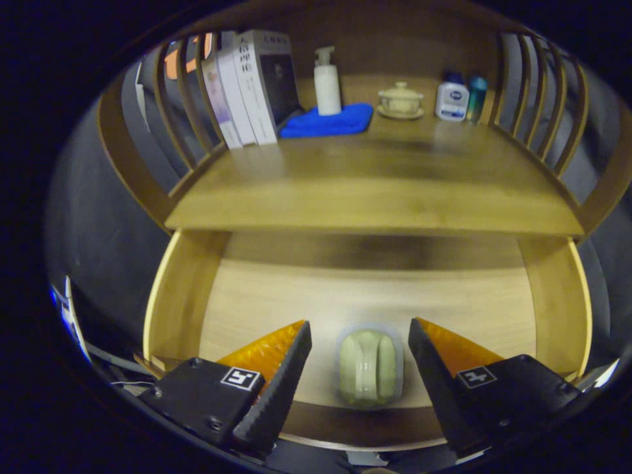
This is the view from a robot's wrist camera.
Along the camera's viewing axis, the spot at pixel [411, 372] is 0.17 m out.
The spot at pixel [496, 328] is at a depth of 0.16 m.
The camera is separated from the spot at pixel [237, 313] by 0.26 m.
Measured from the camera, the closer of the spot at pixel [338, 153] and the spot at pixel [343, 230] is the spot at pixel [343, 230].
